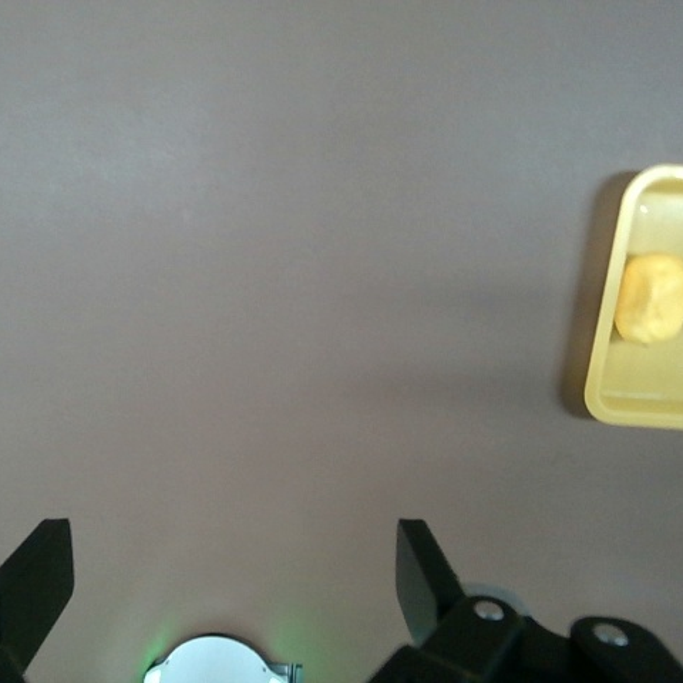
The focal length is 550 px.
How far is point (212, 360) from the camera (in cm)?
61.5
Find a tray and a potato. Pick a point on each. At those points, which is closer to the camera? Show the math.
Tray: pixel (666, 410), depth ≈ 58.2 cm
Potato: pixel (653, 296), depth ≈ 52.6 cm
Comparison: 52.6 < 58.2
Closer to the camera: potato
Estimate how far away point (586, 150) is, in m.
0.542
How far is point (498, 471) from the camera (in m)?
0.620
